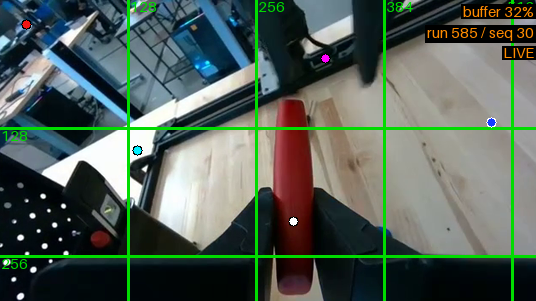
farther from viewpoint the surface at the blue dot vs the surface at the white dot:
The surface at the blue dot.
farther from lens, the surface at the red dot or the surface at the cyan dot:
The surface at the red dot.
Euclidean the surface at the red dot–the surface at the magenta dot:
483 cm.
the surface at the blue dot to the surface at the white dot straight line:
38 cm.
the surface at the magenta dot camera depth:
55 cm.
